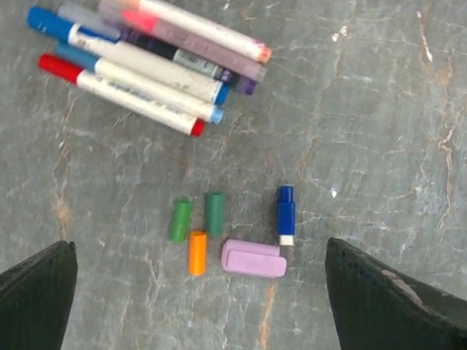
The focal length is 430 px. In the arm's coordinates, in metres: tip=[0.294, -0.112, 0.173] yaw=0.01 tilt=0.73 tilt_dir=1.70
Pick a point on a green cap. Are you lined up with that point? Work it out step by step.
Green cap: at (181, 209)
Where the gripper would land if it went straight down: (226, 186)
Error right in the picture ≈ -0.031 m
Error up in the picture ≈ -0.016 m
Picture right, in the arm's axes = (cos(yaw), sin(yaw)) = (cos(0.01), sin(0.01)) = (1.000, 0.010)
Picture up, in the arm's axes = (-sin(yaw), cos(yaw)) = (-0.010, 1.000)
Move = error right · picture right + error up · picture up = -0.031 · (1.000, 0.010) + (-0.016) · (-0.010, 1.000) = (-0.031, -0.016) m
Goal = tip + move = (0.294, -0.112) + (-0.031, -0.016) = (0.263, -0.128) m
Distance to move = √((-0.031)² + (-0.016)²) = 0.035 m
Lined up (within 0.02 m)? 0.035 ≥ 0.02, so no
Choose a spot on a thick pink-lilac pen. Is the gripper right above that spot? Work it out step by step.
Thick pink-lilac pen: at (144, 21)
Where the gripper would land if it went straight down: (226, 186)
Error right in the picture ≈ -0.053 m
Error up in the picture ≈ 0.112 m
Picture right, in the arm's axes = (cos(yaw), sin(yaw)) = (cos(0.01), sin(0.01)) = (1.000, 0.010)
Picture up, in the arm's axes = (-sin(yaw), cos(yaw)) = (-0.010, 1.000)
Move = error right · picture right + error up · picture up = -0.053 · (1.000, 0.010) + 0.112 · (-0.010, 1.000) = (-0.054, 0.111) m
Goal = tip + move = (0.294, -0.112) + (-0.054, 0.111) = (0.240, -0.001) m
Distance to move = √((-0.054)² + 0.111²) = 0.123 m
Lined up (within 0.02 m)? 0.123 ≥ 0.02, so no
